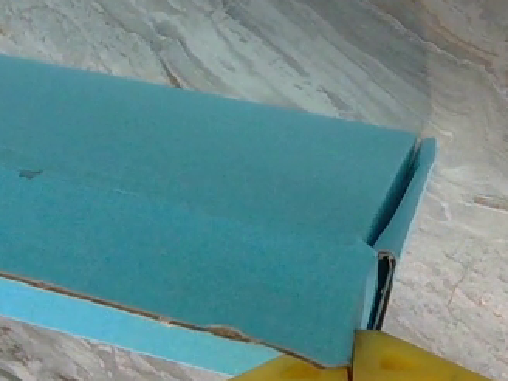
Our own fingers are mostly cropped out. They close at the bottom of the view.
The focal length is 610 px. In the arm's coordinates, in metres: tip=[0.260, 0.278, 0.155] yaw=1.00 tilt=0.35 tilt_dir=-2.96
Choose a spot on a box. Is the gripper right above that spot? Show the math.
Box: pixel (219, 234)
Where the gripper would land: (436, 166)
Error right in the image ≈ -0.025 m
Error up in the image ≈ 0.017 m (measured parallel to the ground, though from here the point appears below the landing spot)
Image right, in the arm's axes = (cos(yaw), sin(yaw)) = (cos(1.00), sin(1.00)) = (0.540, 0.841)
Image up, in the arm's axes = (-sin(yaw), cos(yaw)) = (-0.841, 0.540)
Move = error right × image right + error up × image up = -0.025 × (0.540, 0.841) + 0.017 × (-0.841, 0.540) = (-0.028, -0.012) m
Target = tip + move = (0.260, 0.278) + (-0.028, -0.012) = (0.232, 0.266) m
Distance to move = √((-0.028)² + (-0.012)²) = 0.030 m
Lined up (within 0.02 m)? 0.030 ≥ 0.02, so no
